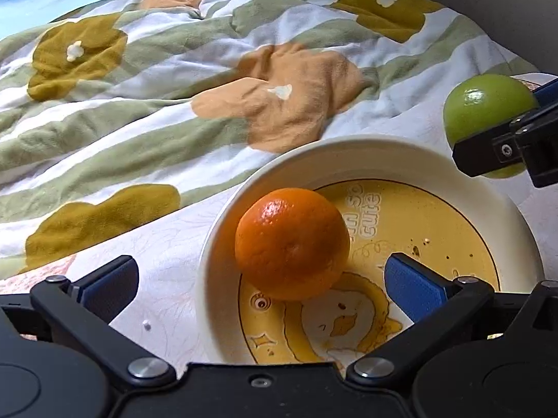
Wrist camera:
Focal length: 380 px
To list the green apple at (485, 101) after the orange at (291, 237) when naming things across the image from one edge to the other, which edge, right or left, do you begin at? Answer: left
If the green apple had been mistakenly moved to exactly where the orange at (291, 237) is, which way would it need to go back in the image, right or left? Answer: right
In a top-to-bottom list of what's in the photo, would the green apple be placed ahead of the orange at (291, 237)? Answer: yes
